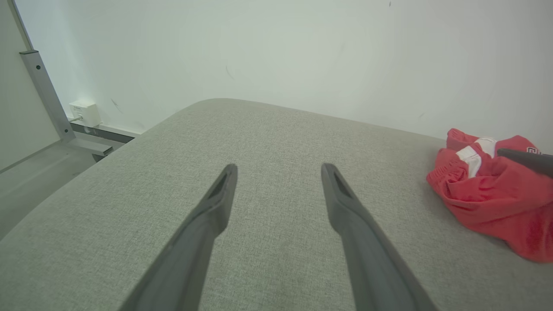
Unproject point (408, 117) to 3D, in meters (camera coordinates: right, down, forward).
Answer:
(0.381, -0.138, 0.604)

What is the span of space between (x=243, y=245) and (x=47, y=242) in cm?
18.8

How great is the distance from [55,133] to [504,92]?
139.2 centimetres

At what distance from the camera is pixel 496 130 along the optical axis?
0.57 metres

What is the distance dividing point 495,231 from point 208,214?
11.73 inches

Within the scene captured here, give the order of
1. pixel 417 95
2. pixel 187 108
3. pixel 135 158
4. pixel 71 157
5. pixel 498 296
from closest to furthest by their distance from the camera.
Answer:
pixel 498 296, pixel 135 158, pixel 187 108, pixel 417 95, pixel 71 157

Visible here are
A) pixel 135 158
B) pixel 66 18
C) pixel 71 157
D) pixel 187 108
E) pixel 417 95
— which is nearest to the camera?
pixel 135 158

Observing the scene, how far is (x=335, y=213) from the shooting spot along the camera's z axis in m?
0.09

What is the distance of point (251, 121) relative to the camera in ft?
1.32

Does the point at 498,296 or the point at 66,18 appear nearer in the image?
the point at 498,296

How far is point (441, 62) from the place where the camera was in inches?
20.46

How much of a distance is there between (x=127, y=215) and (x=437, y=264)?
0.31m

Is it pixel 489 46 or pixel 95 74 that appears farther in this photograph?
pixel 95 74

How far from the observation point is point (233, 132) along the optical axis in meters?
0.36

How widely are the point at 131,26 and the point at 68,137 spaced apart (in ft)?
1.54

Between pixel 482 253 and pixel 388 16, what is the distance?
543 millimetres

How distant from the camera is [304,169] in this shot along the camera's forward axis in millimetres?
286

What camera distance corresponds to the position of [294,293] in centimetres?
17.2

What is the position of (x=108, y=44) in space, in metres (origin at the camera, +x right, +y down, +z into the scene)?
(-0.572, -0.408, 0.676)

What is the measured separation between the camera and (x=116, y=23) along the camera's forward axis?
0.64 metres

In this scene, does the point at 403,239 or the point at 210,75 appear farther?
the point at 210,75

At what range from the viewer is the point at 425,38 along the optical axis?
0.50 metres

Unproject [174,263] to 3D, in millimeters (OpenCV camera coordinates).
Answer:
(-30, 29, 61)
